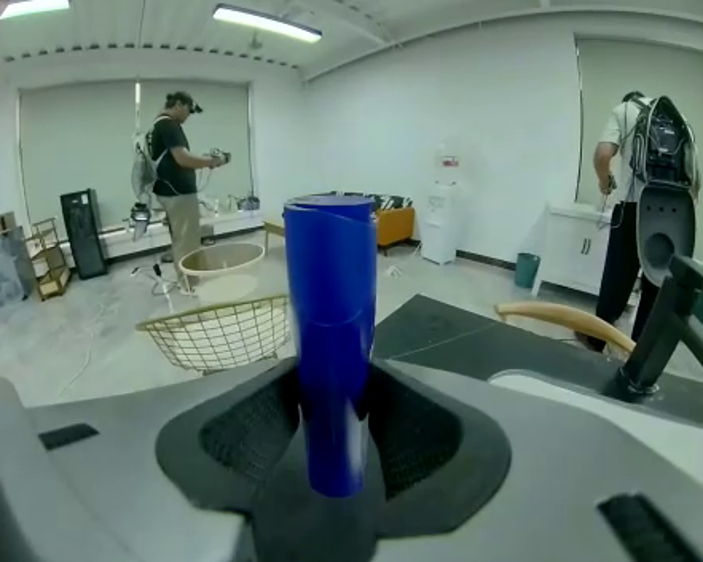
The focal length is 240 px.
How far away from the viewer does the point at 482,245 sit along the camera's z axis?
2.52m

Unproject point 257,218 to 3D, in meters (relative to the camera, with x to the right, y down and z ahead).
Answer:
(-1.562, -1.009, 3.699)

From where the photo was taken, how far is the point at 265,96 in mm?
3053

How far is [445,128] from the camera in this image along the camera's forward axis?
91.00 inches

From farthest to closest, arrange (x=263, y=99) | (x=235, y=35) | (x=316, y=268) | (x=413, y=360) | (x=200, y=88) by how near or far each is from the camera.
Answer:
(x=263, y=99)
(x=200, y=88)
(x=235, y=35)
(x=413, y=360)
(x=316, y=268)

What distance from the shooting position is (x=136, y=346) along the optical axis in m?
1.21

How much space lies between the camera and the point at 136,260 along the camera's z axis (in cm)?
247.9

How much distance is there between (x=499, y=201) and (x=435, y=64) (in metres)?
1.76

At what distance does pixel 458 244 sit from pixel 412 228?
628 mm

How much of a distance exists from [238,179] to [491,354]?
13.384ft

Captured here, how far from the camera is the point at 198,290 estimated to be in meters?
1.46

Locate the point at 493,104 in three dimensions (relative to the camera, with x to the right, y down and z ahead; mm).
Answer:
(1510, -1764, 1880)

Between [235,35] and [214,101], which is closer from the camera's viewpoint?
[235,35]

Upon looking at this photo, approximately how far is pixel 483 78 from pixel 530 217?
5.045 ft

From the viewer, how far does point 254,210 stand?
3620 millimetres

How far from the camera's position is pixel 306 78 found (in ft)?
10.43

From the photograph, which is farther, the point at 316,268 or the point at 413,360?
the point at 413,360

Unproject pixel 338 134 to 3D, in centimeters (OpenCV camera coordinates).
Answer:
(-18.3, -230.0, 333.3)

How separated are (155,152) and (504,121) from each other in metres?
3.14

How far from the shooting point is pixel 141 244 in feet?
8.38

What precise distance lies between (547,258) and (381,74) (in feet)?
9.75

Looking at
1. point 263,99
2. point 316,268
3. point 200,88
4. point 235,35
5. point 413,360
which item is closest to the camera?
point 316,268
